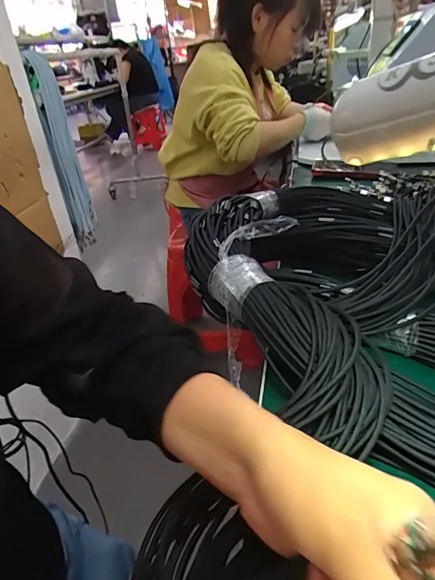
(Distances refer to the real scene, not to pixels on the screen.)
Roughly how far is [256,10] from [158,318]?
1.014 m

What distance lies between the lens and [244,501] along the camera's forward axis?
21.3cm

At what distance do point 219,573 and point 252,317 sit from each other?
0.190 metres

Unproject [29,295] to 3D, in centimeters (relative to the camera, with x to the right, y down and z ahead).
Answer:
(-12.8, 0.4, 27.8)

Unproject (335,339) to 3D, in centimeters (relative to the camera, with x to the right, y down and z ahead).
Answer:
(9.1, 3.8, 31.4)

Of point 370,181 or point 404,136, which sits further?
point 370,181

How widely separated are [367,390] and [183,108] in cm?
97.4

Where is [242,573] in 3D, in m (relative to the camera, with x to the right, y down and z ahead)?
(0.016, 0.178, 0.256)

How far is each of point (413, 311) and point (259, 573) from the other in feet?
0.786

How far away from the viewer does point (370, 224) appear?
0.492 metres

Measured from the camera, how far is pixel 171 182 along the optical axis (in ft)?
4.072

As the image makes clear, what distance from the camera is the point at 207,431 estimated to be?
24.1 cm

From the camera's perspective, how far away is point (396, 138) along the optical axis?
0.104 meters

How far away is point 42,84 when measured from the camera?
1.569m

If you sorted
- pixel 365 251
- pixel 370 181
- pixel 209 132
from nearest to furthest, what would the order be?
pixel 365 251
pixel 370 181
pixel 209 132

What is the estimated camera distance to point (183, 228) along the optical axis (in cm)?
136.0

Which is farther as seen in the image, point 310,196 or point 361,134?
point 310,196

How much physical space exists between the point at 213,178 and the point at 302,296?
871mm

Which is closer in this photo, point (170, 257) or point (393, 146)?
point (393, 146)

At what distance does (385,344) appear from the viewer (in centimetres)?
37.5

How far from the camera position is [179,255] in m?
1.313

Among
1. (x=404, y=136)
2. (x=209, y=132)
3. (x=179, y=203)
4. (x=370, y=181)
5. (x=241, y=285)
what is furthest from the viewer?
(x=179, y=203)

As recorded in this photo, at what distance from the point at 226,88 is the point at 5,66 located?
537 millimetres
